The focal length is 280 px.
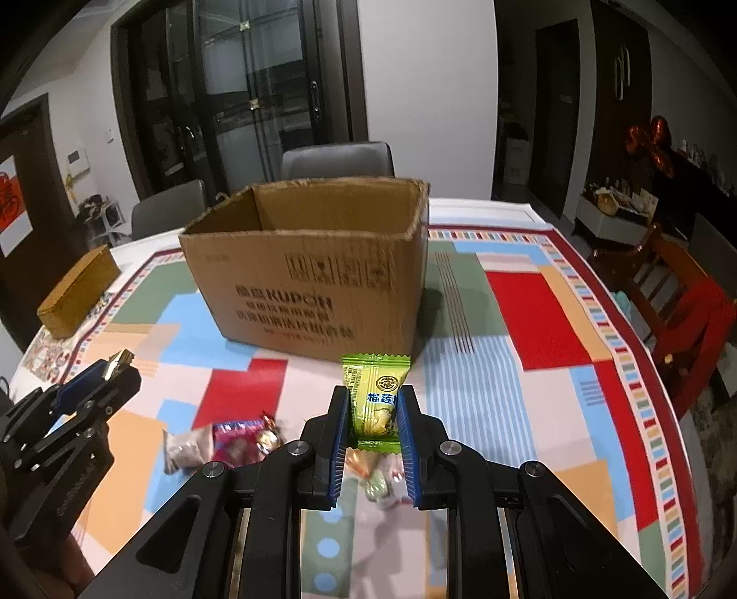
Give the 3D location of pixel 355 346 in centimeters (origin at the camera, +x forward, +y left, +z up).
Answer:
(26.2, 1.6, -2.7)

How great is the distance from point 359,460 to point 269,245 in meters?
0.180

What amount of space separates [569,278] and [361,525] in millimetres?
445

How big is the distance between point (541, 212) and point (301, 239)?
2911mm

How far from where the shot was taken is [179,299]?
413 mm

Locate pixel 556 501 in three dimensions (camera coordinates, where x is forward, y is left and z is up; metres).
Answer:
(0.047, -0.045, -0.045)

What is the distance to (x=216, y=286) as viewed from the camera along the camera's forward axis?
0.259 metres

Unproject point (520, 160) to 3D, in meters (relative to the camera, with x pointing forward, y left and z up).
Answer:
(2.671, -1.759, 1.869)

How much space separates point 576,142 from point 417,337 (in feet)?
8.778

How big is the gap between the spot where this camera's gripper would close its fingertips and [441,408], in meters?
0.147

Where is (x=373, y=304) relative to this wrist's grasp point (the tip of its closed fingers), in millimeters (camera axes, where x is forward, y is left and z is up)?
(91, 0, 47)

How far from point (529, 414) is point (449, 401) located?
0.274 ft

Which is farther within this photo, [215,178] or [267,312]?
[215,178]

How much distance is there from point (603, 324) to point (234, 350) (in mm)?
498

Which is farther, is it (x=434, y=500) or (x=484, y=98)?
(x=484, y=98)

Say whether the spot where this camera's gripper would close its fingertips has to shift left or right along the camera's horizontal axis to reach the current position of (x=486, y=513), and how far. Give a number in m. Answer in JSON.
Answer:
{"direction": "right", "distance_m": 0.023}

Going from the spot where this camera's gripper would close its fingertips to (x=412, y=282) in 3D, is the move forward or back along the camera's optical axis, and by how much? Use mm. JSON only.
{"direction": "forward", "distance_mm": 82}

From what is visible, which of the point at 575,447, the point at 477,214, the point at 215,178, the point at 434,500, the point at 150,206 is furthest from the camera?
the point at 215,178

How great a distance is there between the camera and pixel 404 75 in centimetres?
88.5

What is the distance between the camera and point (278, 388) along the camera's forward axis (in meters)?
0.278

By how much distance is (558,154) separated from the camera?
2.043 metres

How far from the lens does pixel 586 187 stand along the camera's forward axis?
167.1cm

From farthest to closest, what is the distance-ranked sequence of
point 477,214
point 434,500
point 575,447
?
point 477,214 → point 575,447 → point 434,500

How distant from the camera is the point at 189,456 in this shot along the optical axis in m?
0.198

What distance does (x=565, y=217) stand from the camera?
209.6cm

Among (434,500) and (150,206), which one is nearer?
(434,500)

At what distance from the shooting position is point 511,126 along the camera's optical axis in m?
2.549
